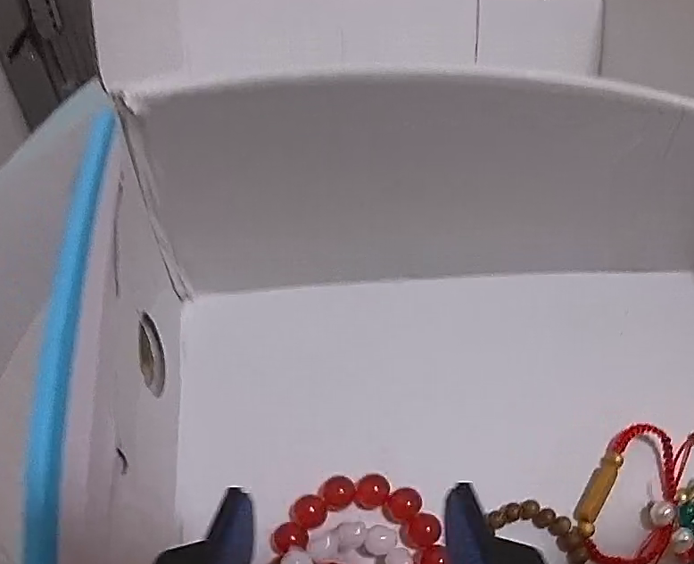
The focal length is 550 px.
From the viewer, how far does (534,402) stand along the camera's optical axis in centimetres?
24.5

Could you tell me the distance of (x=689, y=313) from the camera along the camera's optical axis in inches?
11.25

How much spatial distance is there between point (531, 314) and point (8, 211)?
1.106 ft

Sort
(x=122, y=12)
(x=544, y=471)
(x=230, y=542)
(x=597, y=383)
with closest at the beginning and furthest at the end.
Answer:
(x=230, y=542)
(x=122, y=12)
(x=544, y=471)
(x=597, y=383)

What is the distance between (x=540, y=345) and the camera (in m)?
0.265

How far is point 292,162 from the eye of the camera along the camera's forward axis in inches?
8.61

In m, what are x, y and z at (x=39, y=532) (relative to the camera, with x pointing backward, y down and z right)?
(-0.091, 0.049, -0.064)

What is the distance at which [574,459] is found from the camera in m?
0.227

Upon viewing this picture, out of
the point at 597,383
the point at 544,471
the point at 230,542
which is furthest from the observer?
the point at 597,383

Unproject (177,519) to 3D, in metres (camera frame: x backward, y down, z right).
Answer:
(-0.202, 0.095, -0.070)

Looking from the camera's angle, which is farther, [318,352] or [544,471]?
[318,352]

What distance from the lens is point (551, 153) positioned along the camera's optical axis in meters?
0.230

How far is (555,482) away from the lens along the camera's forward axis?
0.220m

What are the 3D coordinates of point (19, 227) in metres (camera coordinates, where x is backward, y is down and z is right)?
(-0.312, -0.044, -0.212)

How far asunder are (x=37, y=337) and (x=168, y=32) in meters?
0.201

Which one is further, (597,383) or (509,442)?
(597,383)

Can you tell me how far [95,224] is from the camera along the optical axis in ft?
0.485

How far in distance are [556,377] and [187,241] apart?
18.6 cm

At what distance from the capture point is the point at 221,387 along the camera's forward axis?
0.242 metres

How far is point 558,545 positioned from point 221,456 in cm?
15.1

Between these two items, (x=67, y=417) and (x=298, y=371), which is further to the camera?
(x=298, y=371)

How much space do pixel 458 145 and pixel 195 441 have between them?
169 mm

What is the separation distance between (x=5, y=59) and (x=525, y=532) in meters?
0.795
